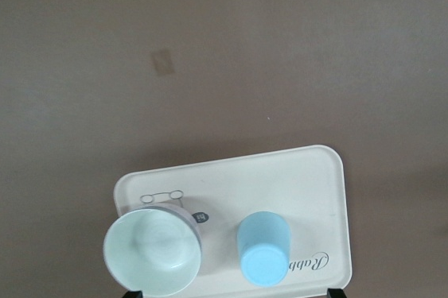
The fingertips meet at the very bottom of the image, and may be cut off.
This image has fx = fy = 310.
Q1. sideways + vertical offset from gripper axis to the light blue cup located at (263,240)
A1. 0.019 m right, 0.026 m down.

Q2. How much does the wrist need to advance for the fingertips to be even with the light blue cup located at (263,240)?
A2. 0.189 m.

